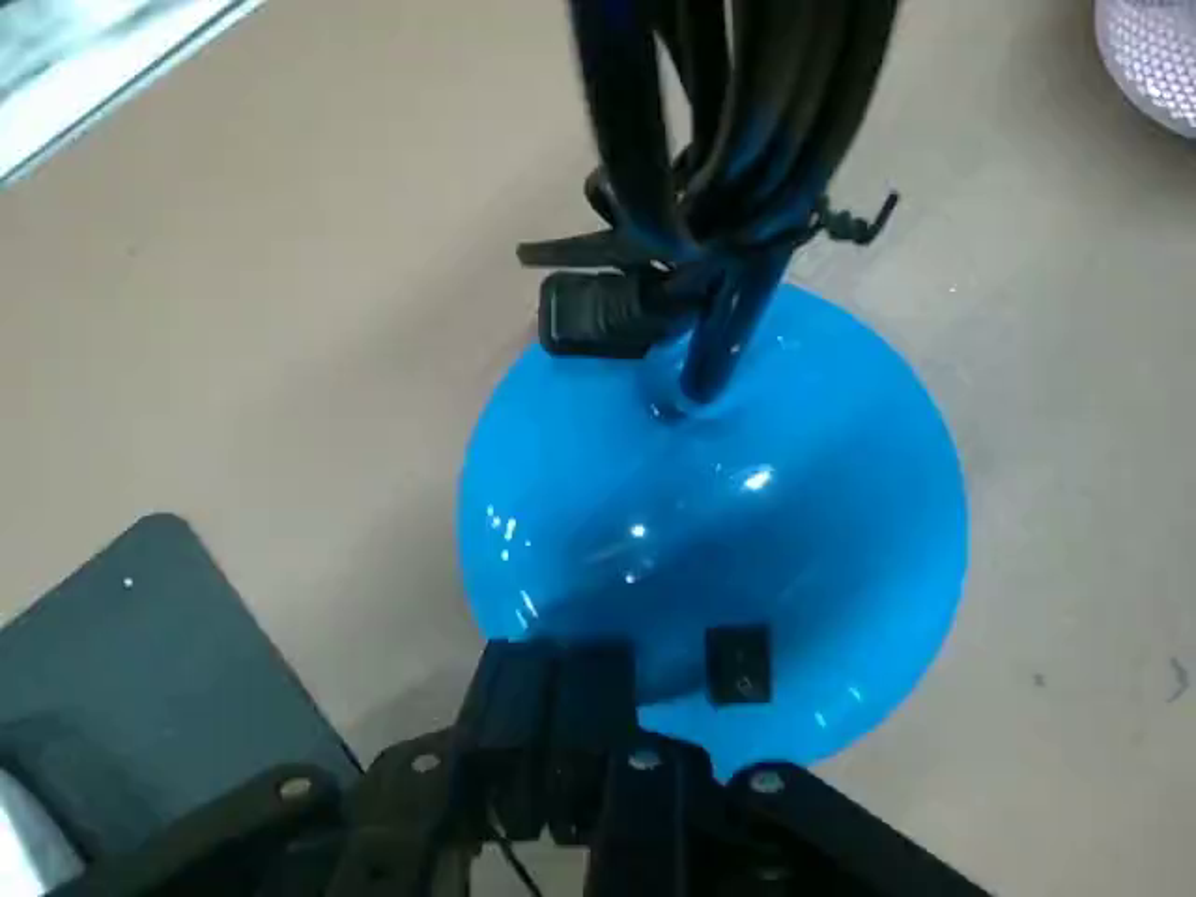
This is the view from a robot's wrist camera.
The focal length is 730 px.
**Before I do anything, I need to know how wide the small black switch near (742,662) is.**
1.4 cm

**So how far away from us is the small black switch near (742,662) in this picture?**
16.6 cm

